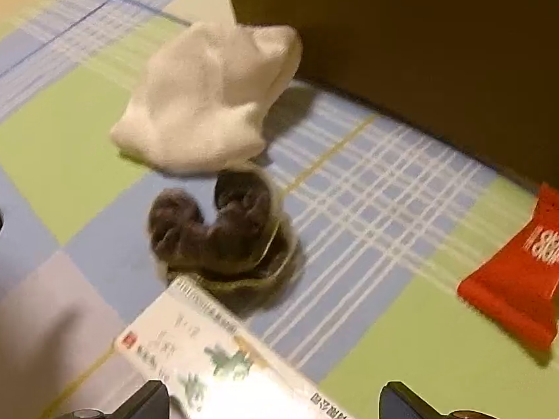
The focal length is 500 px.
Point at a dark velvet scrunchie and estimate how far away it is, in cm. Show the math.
Position in the image: (229, 247)
Opposite edges: (147, 222), (277, 222)
Span in pixels = 277 - 147 = 130 px
Real span ≈ 5.4 cm
Depth = focal length · real span / span in pixels = 500 · 5.4 / 130 = 20.8 cm
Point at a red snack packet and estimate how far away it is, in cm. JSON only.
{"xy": [514, 288], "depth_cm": 17.9}
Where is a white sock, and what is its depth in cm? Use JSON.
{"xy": [203, 98], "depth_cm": 24.0}
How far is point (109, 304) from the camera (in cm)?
22.0
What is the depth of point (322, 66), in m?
0.259
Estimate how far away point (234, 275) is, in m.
0.195
